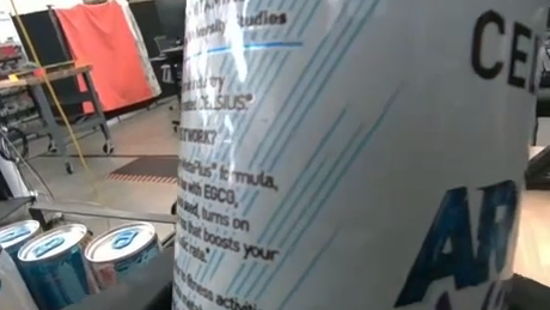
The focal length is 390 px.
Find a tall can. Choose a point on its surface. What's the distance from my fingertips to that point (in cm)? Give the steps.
Where the fingertips would meet: at (311, 246), depth ≈ 11.0 cm
Tall can: at (359, 80), depth ≈ 5.0 cm
Ahead = object depth − fingertip depth = 5.0 − 11.0 = -6.0 cm
Right of the fingertips ≈ 0.1 cm
Down from the fingertips ≈ -3.2 cm
Distance = √(ahead² + right² + down²) = √((-6.0)² + 0.1² + (-3.2)²) = 6.8 cm
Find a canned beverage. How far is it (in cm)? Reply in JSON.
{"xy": [59, 277], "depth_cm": 29.4}
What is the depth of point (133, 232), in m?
0.30
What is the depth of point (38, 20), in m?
4.21
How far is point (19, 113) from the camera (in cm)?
425.7
